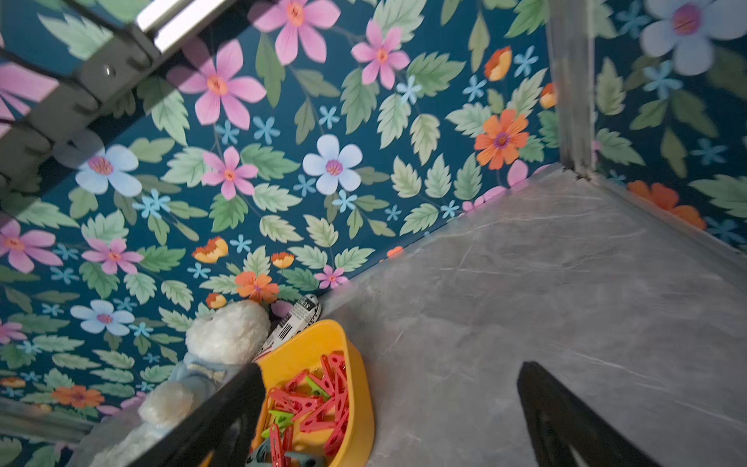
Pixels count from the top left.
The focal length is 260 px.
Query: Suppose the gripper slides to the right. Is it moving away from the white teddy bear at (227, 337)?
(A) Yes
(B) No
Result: A
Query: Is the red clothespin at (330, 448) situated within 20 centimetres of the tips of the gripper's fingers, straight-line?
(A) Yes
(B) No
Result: B
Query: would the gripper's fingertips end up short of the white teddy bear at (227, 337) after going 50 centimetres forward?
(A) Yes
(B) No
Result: B
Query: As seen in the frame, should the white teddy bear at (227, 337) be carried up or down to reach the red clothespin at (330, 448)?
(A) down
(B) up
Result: A
